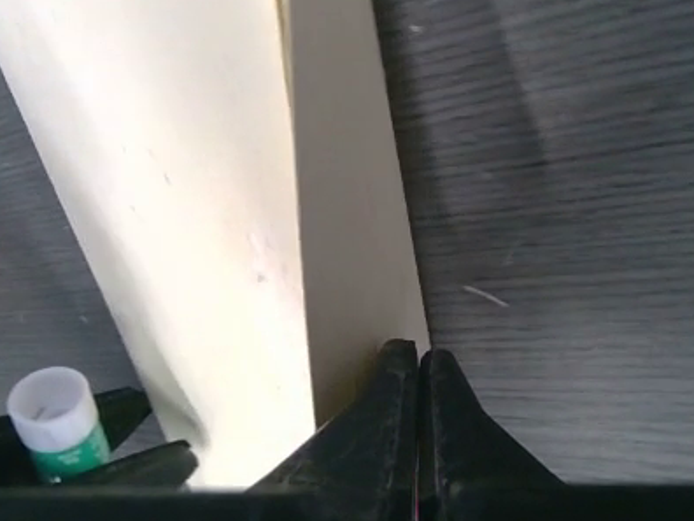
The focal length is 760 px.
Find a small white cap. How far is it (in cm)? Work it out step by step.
Pixel: (53, 409)
Endpoints: (39, 370), (66, 450)
Apparent span = sqrt((66 - 39)**2 + (450 - 370)**2) = 84 px
Actual span ~ 2.2 cm
Depth = focal length * actual span / apparent span = 760 * 2.2 / 84 = 19.9 cm
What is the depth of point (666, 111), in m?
0.122
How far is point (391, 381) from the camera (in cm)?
11.8
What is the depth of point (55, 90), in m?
0.178
